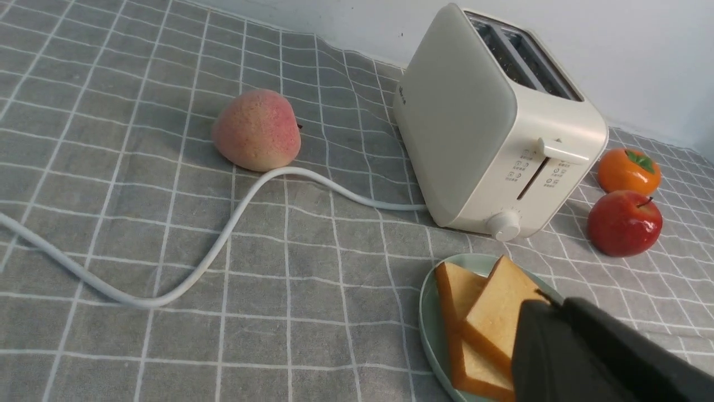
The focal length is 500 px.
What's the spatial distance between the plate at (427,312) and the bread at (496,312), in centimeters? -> I'd say 5 centimeters.
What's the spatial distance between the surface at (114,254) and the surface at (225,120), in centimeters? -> I'd say 15 centimeters.
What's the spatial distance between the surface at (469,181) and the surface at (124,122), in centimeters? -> I'd say 31 centimeters.
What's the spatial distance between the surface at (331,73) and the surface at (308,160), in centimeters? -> I'd say 20 centimeters.
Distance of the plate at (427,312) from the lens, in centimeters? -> 41 centimeters.
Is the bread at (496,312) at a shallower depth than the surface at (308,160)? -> yes
